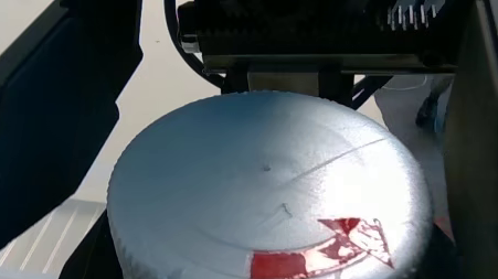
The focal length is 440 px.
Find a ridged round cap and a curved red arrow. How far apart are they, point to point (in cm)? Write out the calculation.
Ridged round cap: at (269, 212), depth ≈ 7.5 cm
Curved red arrow: at (358, 238), depth ≈ 7.1 cm
Difference across the image ≈ 1.5 cm
Depth difference = 7.5 − 7.1 = 0.4 cm
Distance = √(difference across the image² + depth difference²) = √(1.5² + 0.4²) = 1.6 cm
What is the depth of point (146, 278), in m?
0.07
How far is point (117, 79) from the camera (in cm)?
11.3
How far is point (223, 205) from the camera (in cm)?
7.6
